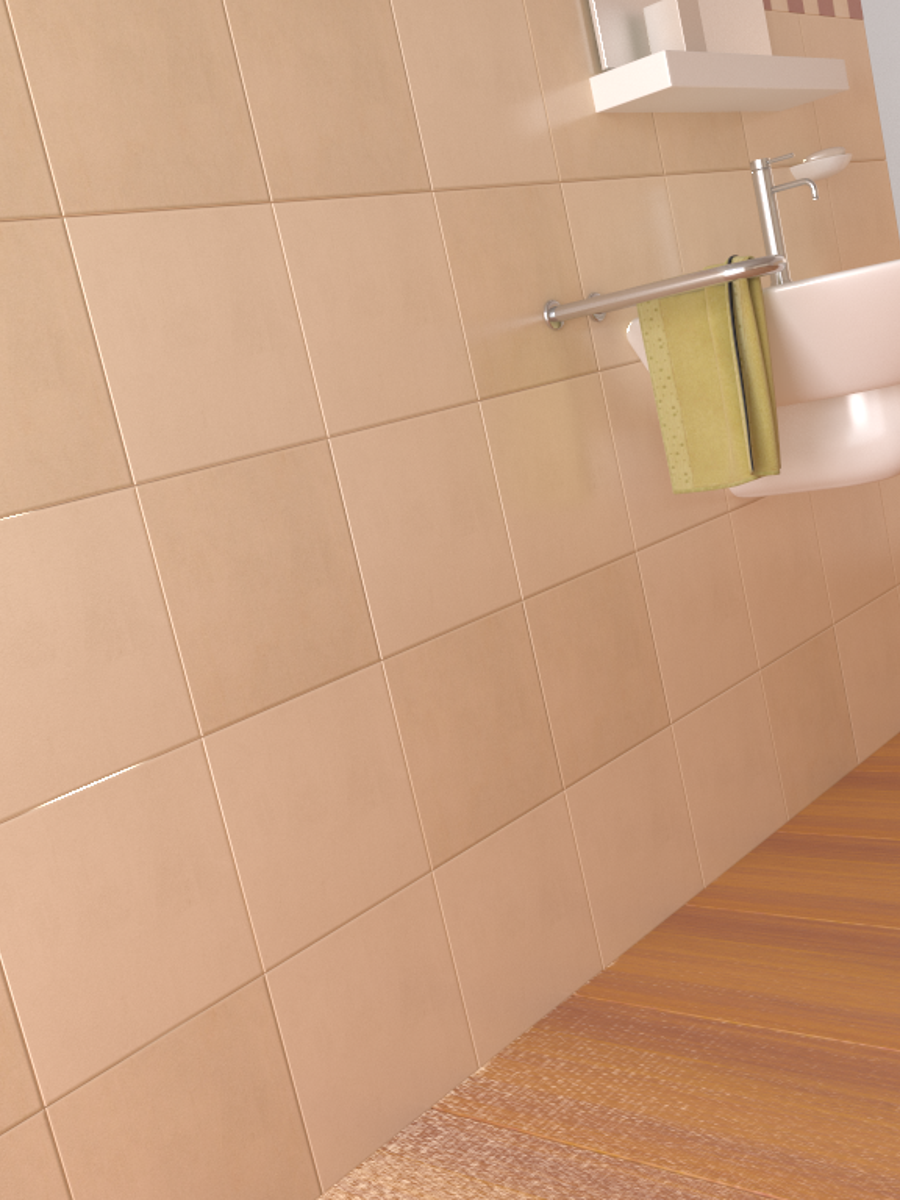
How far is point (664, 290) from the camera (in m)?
1.823
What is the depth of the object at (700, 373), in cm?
190.6
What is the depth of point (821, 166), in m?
2.438
